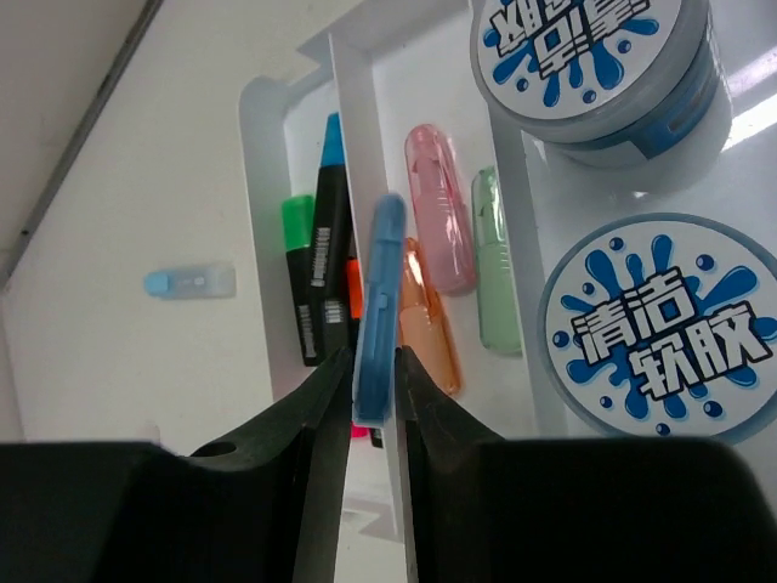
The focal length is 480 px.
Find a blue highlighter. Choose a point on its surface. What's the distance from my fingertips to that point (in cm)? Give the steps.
Where the fingertips would meet: at (374, 357), depth ≈ 14.9 cm
Blue highlighter: at (373, 373), depth ≈ 14.4 cm
Forward = object depth - fingertip depth = 14.4 - 14.9 = -0.5 cm
Right of the fingertips ≈ 0.0 cm
Down from the fingertips ≈ 0.4 cm
Distance = sqrt(forward^2 + right^2 + down^2) = sqrt((-0.5)^2 + 0.0^2 + 0.4^2) = 0.6 cm
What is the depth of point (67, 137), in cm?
54.7
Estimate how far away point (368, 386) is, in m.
0.14
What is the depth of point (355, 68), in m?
0.26
